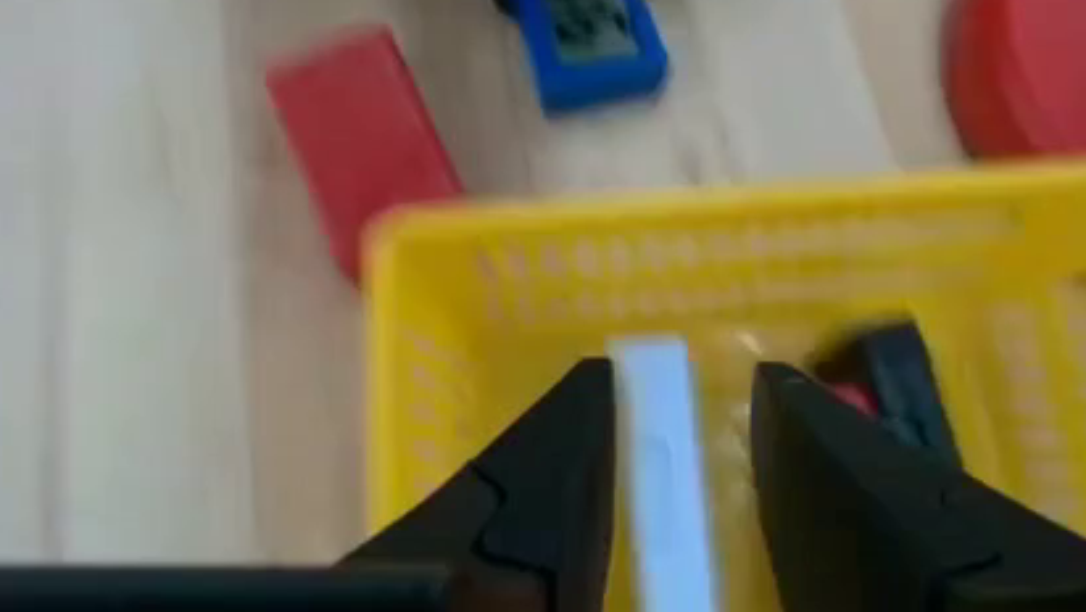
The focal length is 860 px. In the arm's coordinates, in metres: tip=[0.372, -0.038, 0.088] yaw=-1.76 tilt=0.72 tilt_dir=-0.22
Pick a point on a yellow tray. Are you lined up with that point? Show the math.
Yellow tray: at (549, 259)
Going straight down, the gripper lands at: (648, 461)
Gap right in the image ~ -0.021 m
Gap up in the image ~ 0.040 m
Image right, in the arm's axes = (cos(yaw), sin(yaw)) = (cos(-1.76), sin(-1.76)) = (-0.188, -0.982)
Image up, in the arm's axes = (-sin(yaw), cos(yaw)) = (0.982, -0.188)
Move = gap right * image right + gap up * image up = -0.021 * (-0.188, -0.982) + 0.040 * (0.982, -0.188) = (0.043, 0.013) m
Target = tip + move = (0.372, -0.038) + (0.043, 0.013) = (0.415, -0.025) m
Length of the move = sqrt(0.043**2 + 0.013**2) = 0.045 m
Lined up (within 0.02 m)? 0.045 >= 0.02, so no
